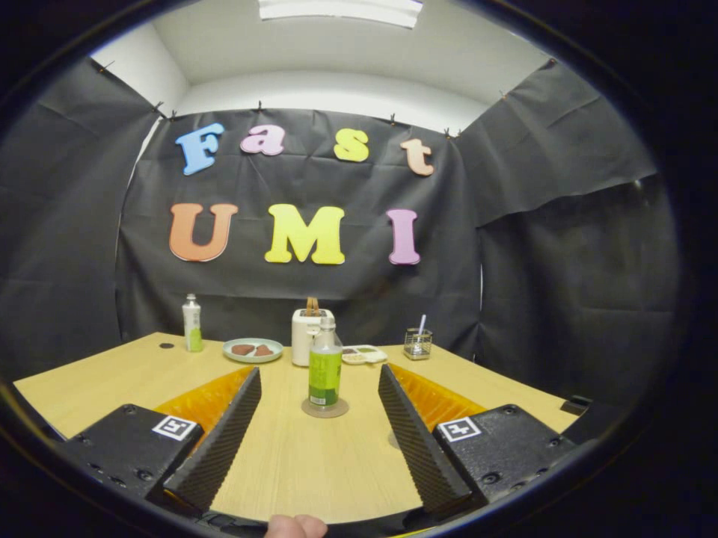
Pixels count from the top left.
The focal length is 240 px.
- 3D dist the point at x=170, y=131 to the plate at x=252, y=350: 52.8 inches.
- 3D dist the white toaster at x=307, y=336 to the point at x=422, y=130: 53.9 inches.
- 3D dist the round coaster at x=327, y=411 to the white bottle at x=192, y=323: 20.1 inches.
- 3D dist the point at x=472, y=302 to the tray at x=363, y=354: 26.4 inches.
- 3D dist the point at x=430, y=155 to the point at x=368, y=229: 25.4 inches.
- 3D dist the point at x=456, y=368 to the point at x=359, y=226: 29.1 inches.
